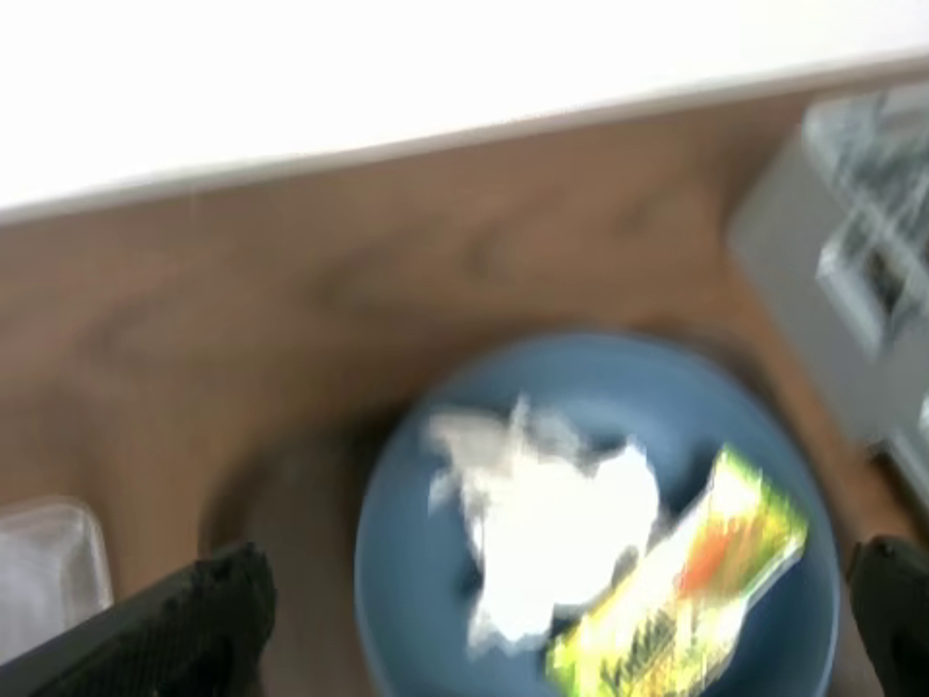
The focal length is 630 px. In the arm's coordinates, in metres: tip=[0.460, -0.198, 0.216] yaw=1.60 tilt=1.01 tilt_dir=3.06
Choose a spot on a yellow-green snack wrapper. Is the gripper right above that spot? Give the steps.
Yellow-green snack wrapper: pixel (645, 647)
Going straight down, the gripper lands at: (468, 668)
Offset right in the image ≈ 0.075 m
Offset up in the image ≈ 0.010 m
Image right, in the arm's axes = (cos(yaw), sin(yaw)) = (cos(1.60), sin(1.60)) = (-0.029, 1.000)
Image up, in the arm's axes = (-sin(yaw), cos(yaw)) = (-1.000, -0.029)
Move = offset right × image right + offset up × image up = 0.075 × (-0.029, 1.000) + 0.010 × (-1.000, -0.029) = (-0.012, 0.075) m
Goal = tip + move = (0.460, -0.198) + (-0.012, 0.075) = (0.448, -0.123) m
Distance to move = √((-0.012)² + 0.075²) = 0.076 m
Lined up (within 0.02 m)? 0.076 ≥ 0.02, so no
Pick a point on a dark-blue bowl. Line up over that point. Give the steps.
Dark-blue bowl: pixel (628, 386)
Going straight down, the gripper lands at: (468, 668)
Offset right in the image ≈ 0.068 m
Offset up in the image ≈ 0.128 m
Image right, in the arm's axes = (cos(yaw), sin(yaw)) = (cos(1.60), sin(1.60)) = (-0.029, 1.000)
Image up, in the arm's axes = (-sin(yaw), cos(yaw)) = (-1.000, -0.029)
Move = offset right × image right + offset up × image up = 0.068 × (-0.029, 1.000) + 0.128 × (-1.000, -0.029) = (-0.130, 0.064) m
Goal = tip + move = (0.460, -0.198) + (-0.130, 0.064) = (0.330, -0.134) m
Distance to move = √((-0.130)² + 0.064²) = 0.145 m
Lined up before moving (within 0.02 m)? 0.145 ≥ 0.02, so no
